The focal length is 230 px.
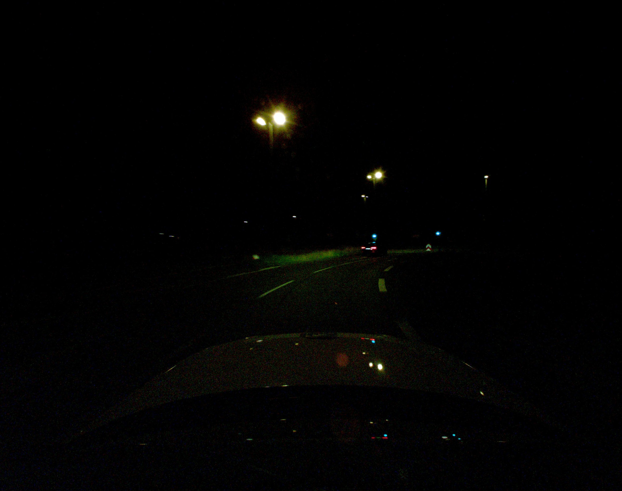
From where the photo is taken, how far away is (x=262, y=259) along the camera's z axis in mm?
16080

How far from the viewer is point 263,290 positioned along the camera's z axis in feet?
24.8

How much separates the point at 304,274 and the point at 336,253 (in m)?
12.8

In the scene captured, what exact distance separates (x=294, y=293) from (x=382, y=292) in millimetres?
2772

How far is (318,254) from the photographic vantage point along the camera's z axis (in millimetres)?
21313

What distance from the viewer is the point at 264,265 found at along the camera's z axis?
16.0m

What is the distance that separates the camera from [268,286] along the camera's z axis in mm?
8230

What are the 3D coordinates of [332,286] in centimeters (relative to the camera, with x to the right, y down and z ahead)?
(61, 150, 835)

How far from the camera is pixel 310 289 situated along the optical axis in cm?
770

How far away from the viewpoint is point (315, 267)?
15.0 m

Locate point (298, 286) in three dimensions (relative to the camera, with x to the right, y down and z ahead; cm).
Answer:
(-59, 148, 822)

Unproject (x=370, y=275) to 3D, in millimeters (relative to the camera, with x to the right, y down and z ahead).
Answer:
(2641, 1507, 11224)

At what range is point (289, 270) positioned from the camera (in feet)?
42.8

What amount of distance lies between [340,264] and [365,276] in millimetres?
5559

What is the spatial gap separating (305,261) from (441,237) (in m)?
45.3

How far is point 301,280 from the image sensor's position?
9.53 meters
